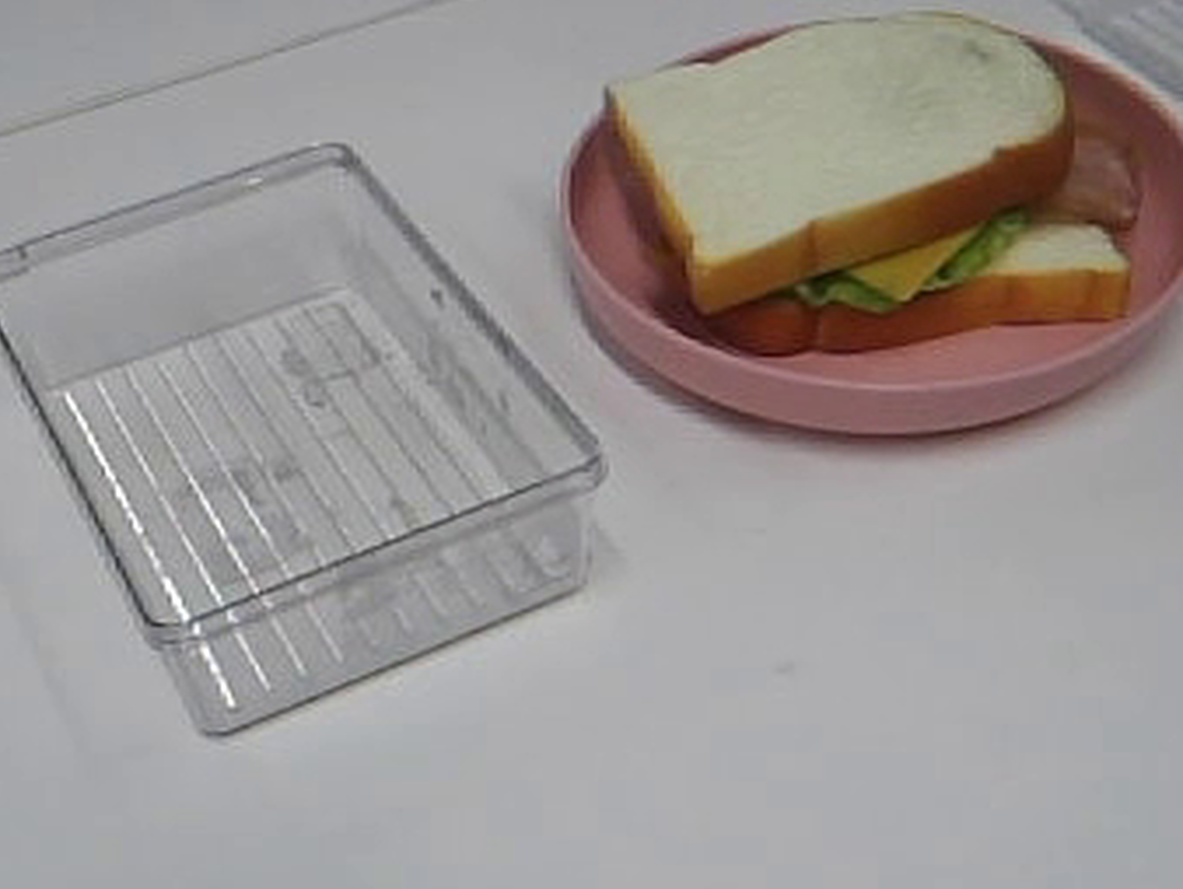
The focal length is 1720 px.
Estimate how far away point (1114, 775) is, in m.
0.44
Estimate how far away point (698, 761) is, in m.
0.46
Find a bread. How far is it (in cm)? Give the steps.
Location: (810, 152)
Edge pixels: (657, 200), (1052, 67)
Apparent span = √((1052 − 657)² + (200 − 67)²) = 417 px
Actual span ≈ 13.2 cm
Depth = focal length × actual span / apparent span = 1720 × 13.2 / 417 = 54.4 cm
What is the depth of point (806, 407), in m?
0.52
